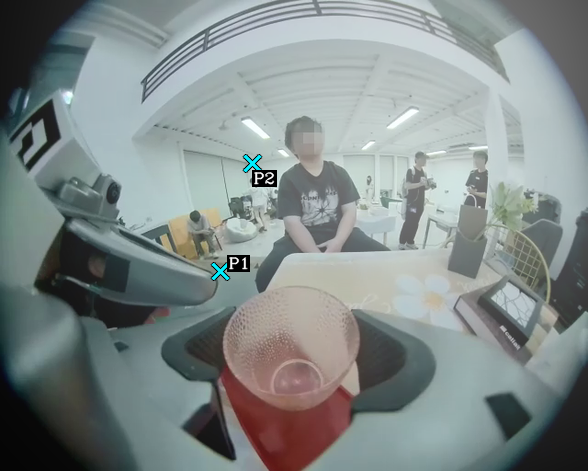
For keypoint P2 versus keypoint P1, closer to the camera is keypoint P1.
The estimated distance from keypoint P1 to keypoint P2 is 14.1 feet.
